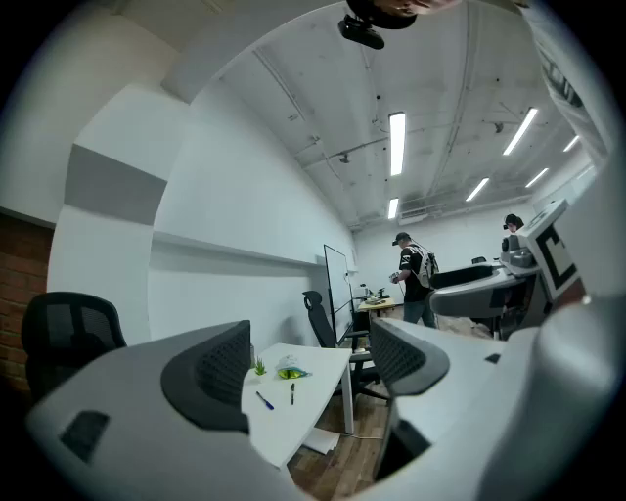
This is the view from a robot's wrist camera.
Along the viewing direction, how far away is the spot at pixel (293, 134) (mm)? 1611mm
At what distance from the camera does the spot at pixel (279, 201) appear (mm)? 1388mm
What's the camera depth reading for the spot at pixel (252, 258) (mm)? 1142mm
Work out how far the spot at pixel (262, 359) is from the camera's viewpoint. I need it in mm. 778mm
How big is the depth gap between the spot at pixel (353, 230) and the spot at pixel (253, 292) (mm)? 3946mm
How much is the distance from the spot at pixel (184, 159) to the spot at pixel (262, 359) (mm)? 1257mm
